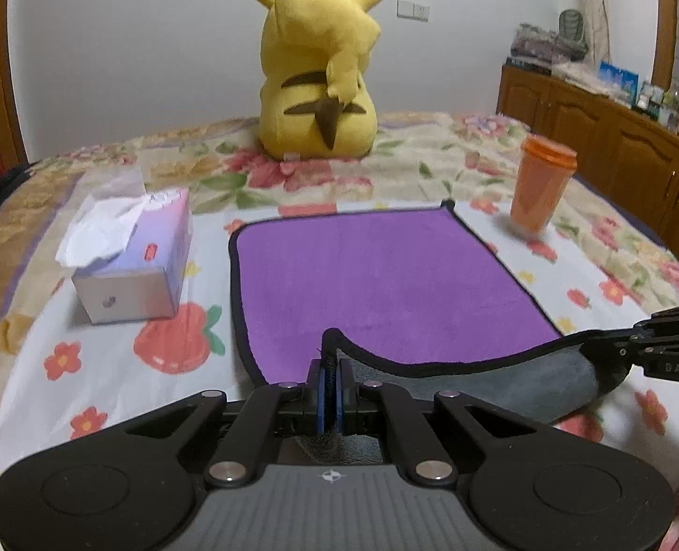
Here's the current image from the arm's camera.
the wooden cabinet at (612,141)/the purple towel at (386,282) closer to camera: The purple towel.
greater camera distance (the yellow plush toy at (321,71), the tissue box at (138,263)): The yellow plush toy.
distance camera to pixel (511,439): 6.5 centimetres.
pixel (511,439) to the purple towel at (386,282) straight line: 26.8 centimetres.
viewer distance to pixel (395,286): 32.7 centimetres.
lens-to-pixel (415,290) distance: 32.4 centimetres.
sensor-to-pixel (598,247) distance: 47.0 centimetres.
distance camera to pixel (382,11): 128.0 centimetres.
